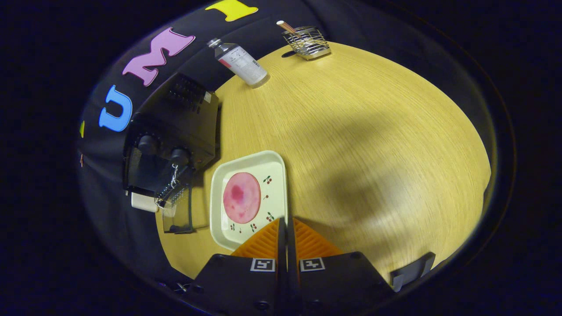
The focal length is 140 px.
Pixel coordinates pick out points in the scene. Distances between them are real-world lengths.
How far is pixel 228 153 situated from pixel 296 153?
0.143 meters

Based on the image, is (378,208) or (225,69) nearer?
(378,208)

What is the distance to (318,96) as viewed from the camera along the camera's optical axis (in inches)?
7.88

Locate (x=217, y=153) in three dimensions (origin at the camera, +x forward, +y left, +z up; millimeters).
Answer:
(282, 143, 24)

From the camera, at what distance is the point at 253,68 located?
0.254 meters

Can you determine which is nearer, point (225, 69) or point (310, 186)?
point (310, 186)

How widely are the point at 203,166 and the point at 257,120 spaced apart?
0.158m

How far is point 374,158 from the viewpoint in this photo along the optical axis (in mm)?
134

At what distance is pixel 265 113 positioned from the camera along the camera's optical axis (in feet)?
0.812

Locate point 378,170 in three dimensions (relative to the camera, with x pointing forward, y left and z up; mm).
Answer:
(128, -98, -8)

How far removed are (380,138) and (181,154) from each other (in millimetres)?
292

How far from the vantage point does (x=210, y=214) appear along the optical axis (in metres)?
0.203

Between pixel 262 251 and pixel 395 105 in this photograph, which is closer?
pixel 262 251

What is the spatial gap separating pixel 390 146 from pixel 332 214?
0.348 feet

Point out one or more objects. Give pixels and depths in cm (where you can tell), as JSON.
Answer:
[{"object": "white block", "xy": [144, 202]}, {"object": "cream tray", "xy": [219, 211], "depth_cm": 21.4}, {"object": "wire basket", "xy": [307, 42]}, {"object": "small chain", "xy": [174, 176]}, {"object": "clear bottle", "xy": [241, 63]}, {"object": "black toaster oven", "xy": [176, 127], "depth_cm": 17.6}]

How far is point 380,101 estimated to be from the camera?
0.146m

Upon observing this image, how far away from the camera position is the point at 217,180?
22.8cm

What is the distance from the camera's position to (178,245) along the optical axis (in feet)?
0.938
